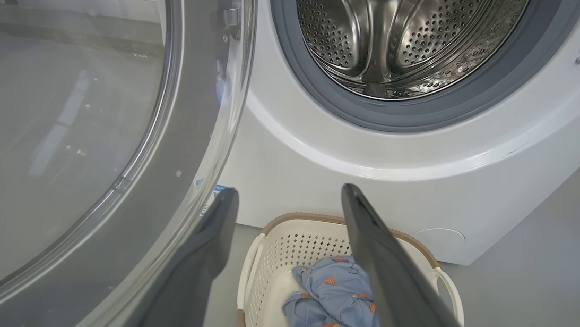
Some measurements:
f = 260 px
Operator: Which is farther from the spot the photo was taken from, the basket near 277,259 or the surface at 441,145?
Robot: The basket near 277,259.
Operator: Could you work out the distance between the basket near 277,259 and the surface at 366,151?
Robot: 24.5 cm.
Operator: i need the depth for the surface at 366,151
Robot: 38.4 cm.
